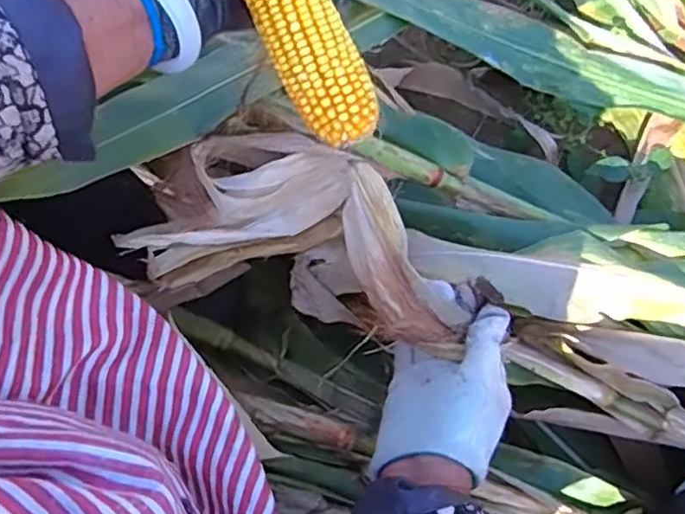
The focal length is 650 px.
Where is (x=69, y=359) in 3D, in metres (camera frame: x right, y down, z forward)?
(-0.168, 0.063, 0.411)

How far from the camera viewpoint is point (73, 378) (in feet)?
1.344

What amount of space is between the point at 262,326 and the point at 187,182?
0.224 m

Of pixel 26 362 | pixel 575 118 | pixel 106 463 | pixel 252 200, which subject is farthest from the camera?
pixel 575 118

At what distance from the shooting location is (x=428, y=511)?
0.348 meters

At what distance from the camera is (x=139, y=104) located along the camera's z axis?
48.7 cm

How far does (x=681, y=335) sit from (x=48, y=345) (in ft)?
1.675

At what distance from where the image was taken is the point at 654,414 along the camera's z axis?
578mm

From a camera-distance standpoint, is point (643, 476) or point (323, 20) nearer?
point (323, 20)

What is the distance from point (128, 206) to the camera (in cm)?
52.7

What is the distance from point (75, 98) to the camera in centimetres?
34.2

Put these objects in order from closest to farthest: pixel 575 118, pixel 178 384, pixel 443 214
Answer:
1. pixel 178 384
2. pixel 443 214
3. pixel 575 118

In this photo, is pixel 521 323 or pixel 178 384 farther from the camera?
pixel 521 323

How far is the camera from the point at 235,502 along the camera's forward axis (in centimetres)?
39.3

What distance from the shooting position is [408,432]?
15.61 inches

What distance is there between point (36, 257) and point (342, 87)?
0.217 meters

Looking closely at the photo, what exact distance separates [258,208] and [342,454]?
22.9 cm

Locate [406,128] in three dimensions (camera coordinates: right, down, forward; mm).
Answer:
(59, -119, 604)

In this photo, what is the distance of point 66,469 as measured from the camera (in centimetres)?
32.0

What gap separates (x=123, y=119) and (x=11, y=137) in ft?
0.493

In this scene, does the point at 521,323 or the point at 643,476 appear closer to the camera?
the point at 521,323

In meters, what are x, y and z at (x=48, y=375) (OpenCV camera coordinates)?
(-0.174, 0.071, 0.397)

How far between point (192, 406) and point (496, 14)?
1.772ft
